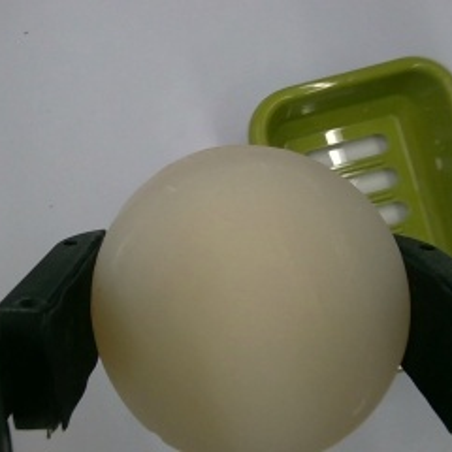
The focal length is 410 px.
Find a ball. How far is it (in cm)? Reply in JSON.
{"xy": [249, 302], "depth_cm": 6.9}
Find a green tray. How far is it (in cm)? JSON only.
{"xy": [375, 119], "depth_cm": 20.0}
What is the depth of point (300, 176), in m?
0.075
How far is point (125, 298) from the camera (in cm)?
7.5
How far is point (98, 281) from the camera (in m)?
0.079
